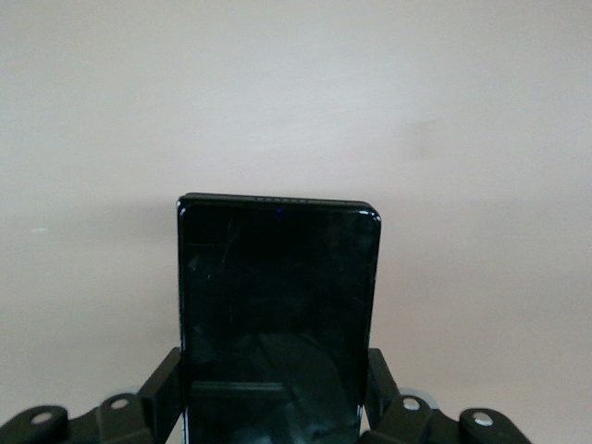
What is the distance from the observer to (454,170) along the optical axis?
0.284 meters

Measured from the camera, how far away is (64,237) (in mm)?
276

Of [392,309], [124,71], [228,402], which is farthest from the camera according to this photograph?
[392,309]

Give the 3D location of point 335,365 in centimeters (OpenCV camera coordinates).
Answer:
(1.3, 5.2, 13.2)

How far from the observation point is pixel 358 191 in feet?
0.927

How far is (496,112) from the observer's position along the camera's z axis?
0.911ft

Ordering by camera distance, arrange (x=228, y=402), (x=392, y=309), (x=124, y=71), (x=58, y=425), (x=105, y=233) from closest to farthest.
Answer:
(x=58, y=425) < (x=228, y=402) < (x=124, y=71) < (x=105, y=233) < (x=392, y=309)

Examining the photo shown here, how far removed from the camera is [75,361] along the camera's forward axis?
294 mm

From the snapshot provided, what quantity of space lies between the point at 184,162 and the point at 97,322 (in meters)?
0.150

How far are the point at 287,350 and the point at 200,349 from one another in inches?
1.23

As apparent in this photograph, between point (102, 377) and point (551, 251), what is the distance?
0.394m

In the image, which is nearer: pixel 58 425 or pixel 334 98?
pixel 58 425

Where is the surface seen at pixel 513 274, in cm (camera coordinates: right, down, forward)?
(18.3, 4.1, 30.4)

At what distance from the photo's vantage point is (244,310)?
126mm

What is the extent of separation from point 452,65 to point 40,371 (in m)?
0.410

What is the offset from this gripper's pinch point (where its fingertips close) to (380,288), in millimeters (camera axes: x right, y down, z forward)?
(78, -11, 134)

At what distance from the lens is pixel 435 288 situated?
0.989 feet

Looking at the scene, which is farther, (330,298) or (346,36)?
(346,36)

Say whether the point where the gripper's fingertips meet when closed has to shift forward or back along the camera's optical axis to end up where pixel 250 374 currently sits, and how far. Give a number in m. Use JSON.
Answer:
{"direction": "back", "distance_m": 0.034}

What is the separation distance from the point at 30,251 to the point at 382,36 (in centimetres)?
31.4

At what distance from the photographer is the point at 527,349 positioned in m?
0.318

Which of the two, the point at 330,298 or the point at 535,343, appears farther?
the point at 535,343

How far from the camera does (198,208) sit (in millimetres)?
118

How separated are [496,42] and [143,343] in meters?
0.365

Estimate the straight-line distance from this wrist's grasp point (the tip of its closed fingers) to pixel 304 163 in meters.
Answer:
0.158

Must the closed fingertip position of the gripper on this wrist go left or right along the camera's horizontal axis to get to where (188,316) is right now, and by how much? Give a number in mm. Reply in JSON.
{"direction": "left", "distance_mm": 29}

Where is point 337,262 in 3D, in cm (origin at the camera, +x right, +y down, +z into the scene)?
(1.3, 1.2, 12.4)
